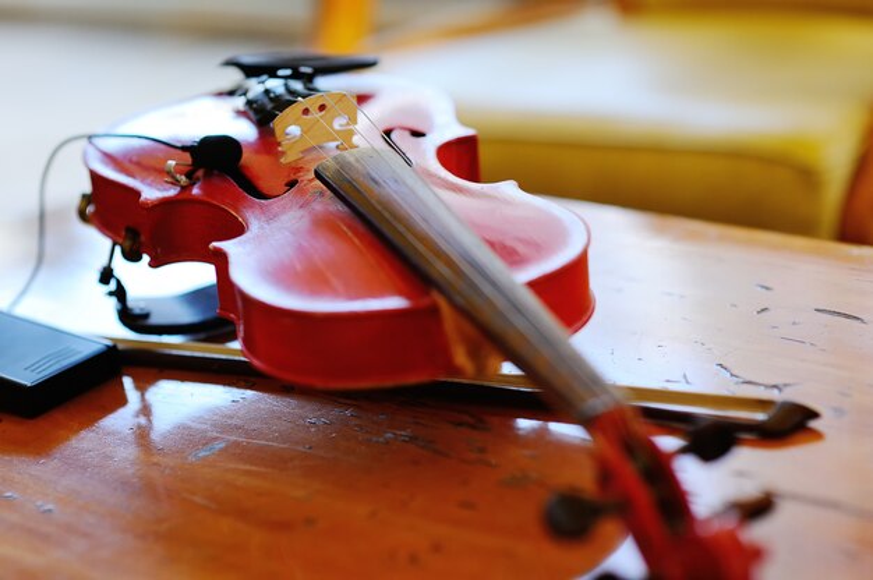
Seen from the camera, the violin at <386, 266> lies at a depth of 61cm.
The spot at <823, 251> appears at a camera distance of 83cm.
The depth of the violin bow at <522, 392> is 68cm.
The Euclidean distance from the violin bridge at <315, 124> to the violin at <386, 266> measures 15cm.
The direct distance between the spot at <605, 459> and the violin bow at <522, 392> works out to 16cm.
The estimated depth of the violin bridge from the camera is 74cm.
